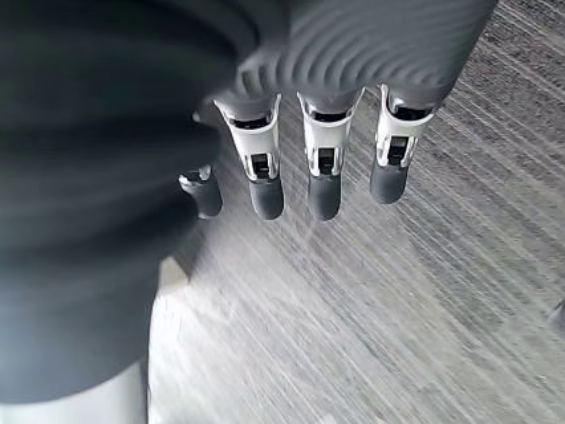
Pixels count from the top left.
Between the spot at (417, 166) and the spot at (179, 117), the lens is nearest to the spot at (179, 117).
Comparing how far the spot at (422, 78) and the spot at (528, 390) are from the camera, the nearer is the spot at (422, 78).
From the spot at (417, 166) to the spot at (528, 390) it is 18 inches.
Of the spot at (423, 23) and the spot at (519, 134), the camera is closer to the spot at (423, 23).
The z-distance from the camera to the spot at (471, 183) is 27 inches.
